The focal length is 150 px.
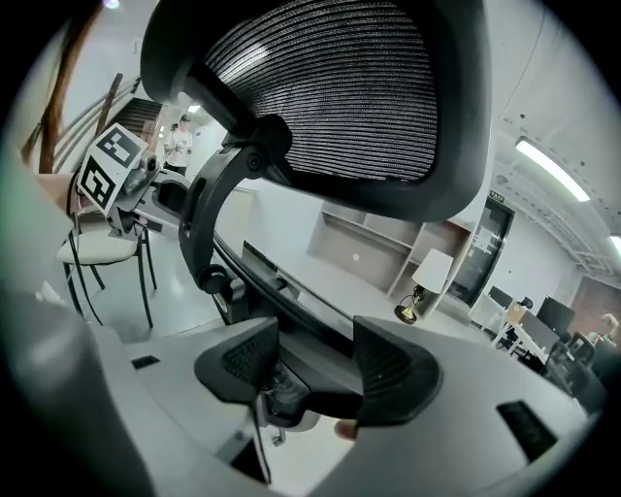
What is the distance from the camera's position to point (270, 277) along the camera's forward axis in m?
1.411

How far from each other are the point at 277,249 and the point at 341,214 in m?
0.750

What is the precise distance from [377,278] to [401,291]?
0.175 m

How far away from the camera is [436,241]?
669 millimetres

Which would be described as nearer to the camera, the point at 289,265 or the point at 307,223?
the point at 289,265

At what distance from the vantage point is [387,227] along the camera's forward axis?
32.04 inches

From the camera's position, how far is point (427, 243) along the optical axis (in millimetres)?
691

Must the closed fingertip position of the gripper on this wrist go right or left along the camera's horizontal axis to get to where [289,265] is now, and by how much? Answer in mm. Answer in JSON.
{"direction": "left", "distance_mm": 128}

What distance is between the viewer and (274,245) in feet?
4.798

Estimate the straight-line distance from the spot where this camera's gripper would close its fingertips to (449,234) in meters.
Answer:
0.920

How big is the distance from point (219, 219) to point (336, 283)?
3.791ft

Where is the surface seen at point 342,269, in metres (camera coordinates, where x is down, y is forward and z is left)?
(0.157, 1.023, -0.206)

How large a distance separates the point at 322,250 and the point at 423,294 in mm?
724

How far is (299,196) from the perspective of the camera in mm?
1234

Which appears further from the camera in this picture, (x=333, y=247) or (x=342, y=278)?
(x=333, y=247)

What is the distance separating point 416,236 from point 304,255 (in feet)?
2.379

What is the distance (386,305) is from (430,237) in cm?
44.8

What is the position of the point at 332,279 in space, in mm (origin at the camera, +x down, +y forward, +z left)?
(188, 853, -115)

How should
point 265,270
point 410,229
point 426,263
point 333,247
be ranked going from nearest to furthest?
point 426,263 < point 410,229 < point 333,247 < point 265,270

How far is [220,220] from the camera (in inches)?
47.63

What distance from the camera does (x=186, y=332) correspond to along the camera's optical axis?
0.607 metres

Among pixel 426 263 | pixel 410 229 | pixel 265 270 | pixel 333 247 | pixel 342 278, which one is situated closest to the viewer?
pixel 426 263

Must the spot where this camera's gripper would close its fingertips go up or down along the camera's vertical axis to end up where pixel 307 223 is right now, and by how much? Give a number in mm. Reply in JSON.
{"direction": "up", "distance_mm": 251}

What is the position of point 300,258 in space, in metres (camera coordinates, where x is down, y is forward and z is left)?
(0.076, 0.969, 0.084)

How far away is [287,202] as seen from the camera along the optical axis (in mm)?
1308

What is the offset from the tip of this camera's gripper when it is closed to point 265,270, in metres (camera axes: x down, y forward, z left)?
(0.188, 1.373, 0.489)
